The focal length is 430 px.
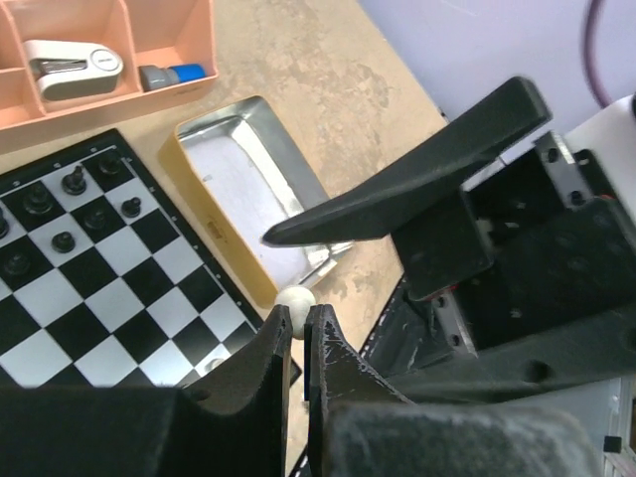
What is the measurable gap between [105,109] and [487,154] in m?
0.32

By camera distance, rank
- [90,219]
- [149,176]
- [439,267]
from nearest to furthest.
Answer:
1. [439,267]
2. [90,219]
3. [149,176]

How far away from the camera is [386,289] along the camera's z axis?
1.747ft

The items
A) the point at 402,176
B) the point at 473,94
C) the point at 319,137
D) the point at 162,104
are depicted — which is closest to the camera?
the point at 402,176

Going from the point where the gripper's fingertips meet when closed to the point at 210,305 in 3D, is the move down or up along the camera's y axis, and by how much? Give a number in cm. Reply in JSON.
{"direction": "down", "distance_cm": 3.3}

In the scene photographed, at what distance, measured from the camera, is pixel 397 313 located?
527 mm

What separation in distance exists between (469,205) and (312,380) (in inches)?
5.31

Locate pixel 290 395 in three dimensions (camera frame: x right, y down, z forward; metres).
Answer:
(-0.006, 0.035, 0.096)

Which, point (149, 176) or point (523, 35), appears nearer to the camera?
point (149, 176)

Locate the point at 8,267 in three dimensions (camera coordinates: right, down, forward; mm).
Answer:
(-214, 20, 299)

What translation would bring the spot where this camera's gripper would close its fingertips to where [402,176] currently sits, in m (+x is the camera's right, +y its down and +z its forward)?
(0.038, -0.051, 0.024)

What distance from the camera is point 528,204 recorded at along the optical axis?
178 millimetres

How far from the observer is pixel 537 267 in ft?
0.54

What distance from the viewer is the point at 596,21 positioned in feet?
1.83

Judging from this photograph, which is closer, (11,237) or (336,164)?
(11,237)

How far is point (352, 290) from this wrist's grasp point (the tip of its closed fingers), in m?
0.36

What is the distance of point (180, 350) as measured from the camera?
0.36 meters

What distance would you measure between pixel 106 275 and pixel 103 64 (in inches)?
6.66

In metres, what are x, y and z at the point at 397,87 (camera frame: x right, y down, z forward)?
(0.125, -0.234, 0.663)

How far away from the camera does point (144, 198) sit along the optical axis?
1.226 feet

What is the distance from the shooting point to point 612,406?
762 mm

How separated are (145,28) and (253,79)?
0.453 feet

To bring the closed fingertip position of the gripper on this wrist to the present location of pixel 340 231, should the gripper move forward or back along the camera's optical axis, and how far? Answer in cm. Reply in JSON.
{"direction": "forward", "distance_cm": 4.1}

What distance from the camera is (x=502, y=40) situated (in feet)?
2.07

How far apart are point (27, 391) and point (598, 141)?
0.19 metres

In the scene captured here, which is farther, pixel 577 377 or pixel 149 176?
pixel 149 176

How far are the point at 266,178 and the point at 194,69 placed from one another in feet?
0.42
